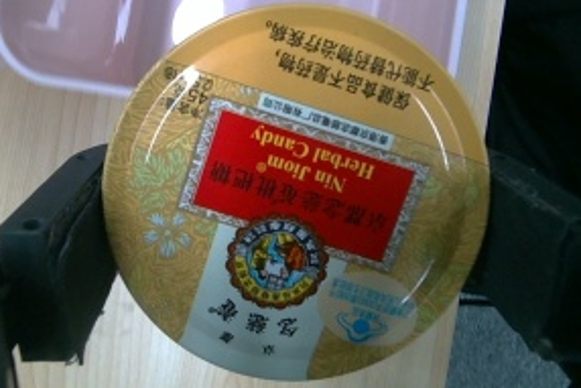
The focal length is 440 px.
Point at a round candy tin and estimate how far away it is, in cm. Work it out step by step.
Position in the image: (295, 181)
Edges: (104, 191), (486, 191)
Apparent span = 486 − 104 = 382 px
Real span ≈ 6.7 cm
Distance = focal length × real span / apparent span = 440 × 6.7 / 382 = 7.7 cm
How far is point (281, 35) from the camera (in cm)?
7.3
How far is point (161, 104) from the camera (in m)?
0.075
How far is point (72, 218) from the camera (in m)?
0.073
